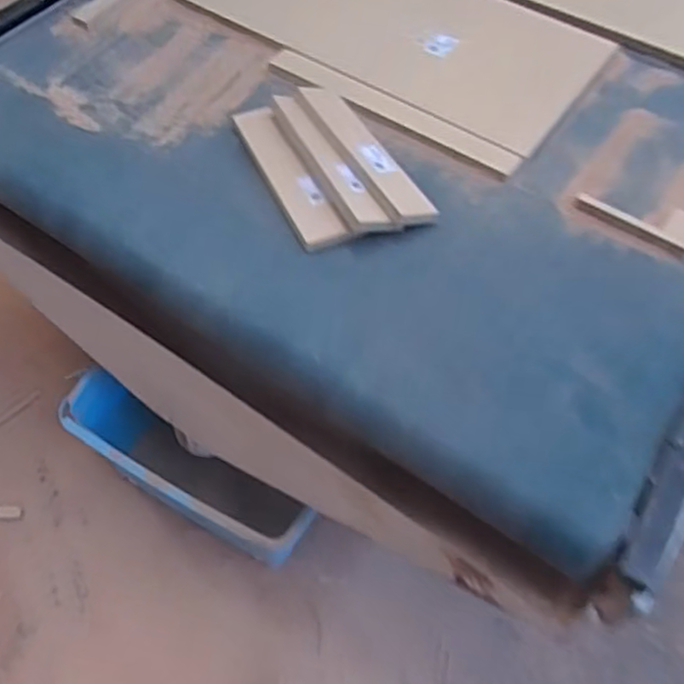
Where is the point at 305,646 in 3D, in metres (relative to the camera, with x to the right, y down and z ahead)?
(-0.076, 0.621, 1.354)

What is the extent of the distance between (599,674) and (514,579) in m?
0.642

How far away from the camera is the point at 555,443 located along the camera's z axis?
834mm

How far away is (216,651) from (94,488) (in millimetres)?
460

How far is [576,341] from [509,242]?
178mm

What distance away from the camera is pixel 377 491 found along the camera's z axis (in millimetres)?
951

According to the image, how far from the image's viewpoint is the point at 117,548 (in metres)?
1.444

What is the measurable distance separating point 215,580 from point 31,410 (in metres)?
0.609

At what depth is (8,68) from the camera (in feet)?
3.699

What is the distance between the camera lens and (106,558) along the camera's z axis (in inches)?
56.35

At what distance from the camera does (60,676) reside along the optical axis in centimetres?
128.0

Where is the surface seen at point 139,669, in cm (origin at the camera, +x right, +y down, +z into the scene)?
(-40.8, 66.0, 131.1)

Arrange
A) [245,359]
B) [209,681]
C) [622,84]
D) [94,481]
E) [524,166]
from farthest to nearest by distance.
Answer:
[94,481] → [209,681] → [622,84] → [524,166] → [245,359]

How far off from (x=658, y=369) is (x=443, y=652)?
775mm

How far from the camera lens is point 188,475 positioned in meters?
1.385

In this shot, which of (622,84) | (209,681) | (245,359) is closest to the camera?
(245,359)

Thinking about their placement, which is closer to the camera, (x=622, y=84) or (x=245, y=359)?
(x=245, y=359)

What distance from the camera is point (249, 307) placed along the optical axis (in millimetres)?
932

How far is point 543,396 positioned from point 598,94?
576 millimetres

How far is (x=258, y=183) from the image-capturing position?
1.030 meters

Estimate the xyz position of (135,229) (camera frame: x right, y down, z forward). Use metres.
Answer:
(-0.301, -0.163, 0.974)

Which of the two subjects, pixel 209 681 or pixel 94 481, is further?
pixel 94 481

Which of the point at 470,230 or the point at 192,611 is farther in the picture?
the point at 192,611
